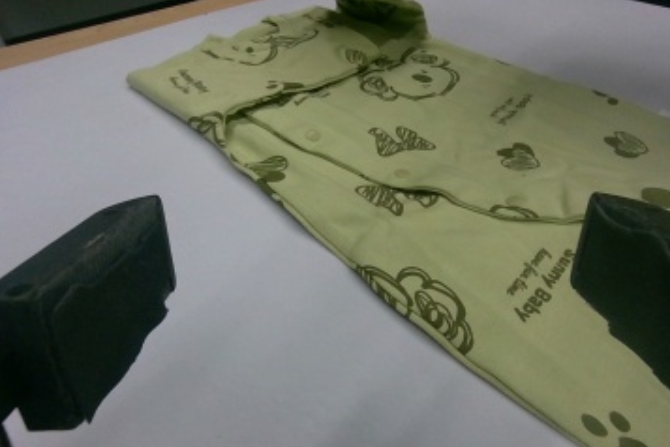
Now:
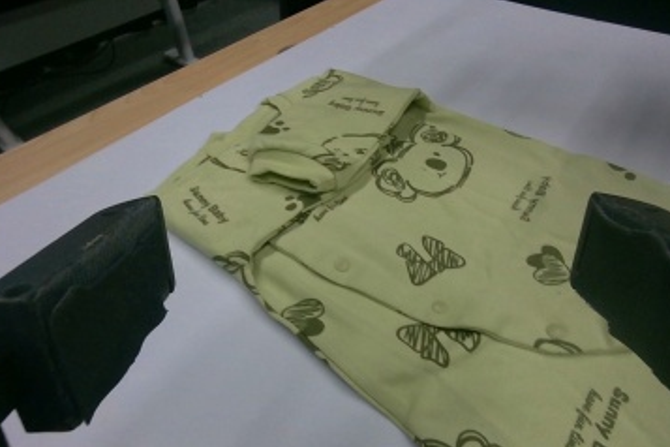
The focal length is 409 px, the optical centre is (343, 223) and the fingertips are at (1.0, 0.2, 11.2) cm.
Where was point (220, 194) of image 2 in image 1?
[206, 74]
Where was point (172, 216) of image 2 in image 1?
[157, 88]
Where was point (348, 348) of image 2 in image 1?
[305, 194]
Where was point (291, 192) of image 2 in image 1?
[275, 78]
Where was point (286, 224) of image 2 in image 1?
[264, 98]
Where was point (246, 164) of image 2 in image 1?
[236, 56]
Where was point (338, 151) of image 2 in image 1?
[328, 56]
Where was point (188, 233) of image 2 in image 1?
[169, 101]
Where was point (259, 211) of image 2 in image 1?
[241, 87]
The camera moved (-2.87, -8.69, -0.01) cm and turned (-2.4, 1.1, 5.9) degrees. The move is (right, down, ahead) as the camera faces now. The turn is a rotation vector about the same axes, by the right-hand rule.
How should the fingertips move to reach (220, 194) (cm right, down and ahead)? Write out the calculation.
In image 1: (206, 74)
Lens distortion: small
Without the rotation = (206, 74) rotated by (2.4, -1.1, -5.9) degrees = (179, 69)
Parallax in y = 69 − 194 = -125 px
Pixels from centre = 69 − 223 = -154 px
Depth = (focal length × move down − pixels from centre × move ahead) / parallax = (409 × (-8.69) − (-154) × (-0.01)) / (-125) = (-3554.21 − 1.54) / (-125) = -3555.75 / (-125) = 28.4 cm
Right of the camera = (x − centre x) × depth / focal length = (220 − 343) × 28.4 / 409 = -8.5 cm
Down from the camera = (y − centre y) × depth / focal length = (194 − 223) × 28.4 / 409 = -2.0 cm
From the fingertips = (right, down, depth) − fingertips = (-8.5, -2.0, 28.4) − (1.0, 0.2, 11.2) = (-9.5, -2.2, 17.2) cm
Would closing now pinch that exact spot? no
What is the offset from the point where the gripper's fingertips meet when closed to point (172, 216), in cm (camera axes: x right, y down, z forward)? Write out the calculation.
In image 1: (157, 88)
Lens distortion: small
Without the rotation = (157, 88) rotated by (2.4, -1.1, -5.9) degrees = (131, 88)
Parallax in y = 88 − 216 = -128 px
Pixels from centre = 88 − 223 = -135 px
Depth = (focal length × move down − pixels from centre × move ahead) / parallax = (409 × (-8.69) − (-135) × (-0.01)) / (-128) = (-3554.21 − 1.35) / (-128) = -3555.56 / (-128) = 27.8 cm
Right of the camera = (x − centre x) × depth / focal length = (172 − 343) × 27.8 / 409 = -11.6 cm
Down from the camera = (y − centre y) × depth / focal length = (216 − 223) × 27.8 / 409 = -0.5 cm
From the fingertips = (right, down, depth) − fingertips = (-11.6, -0.5, 27.8) − (1.0, 0.2, 11.2) = (-12.6, -0.7, 16.6) cm
Would closing now pinch that exact spot? no
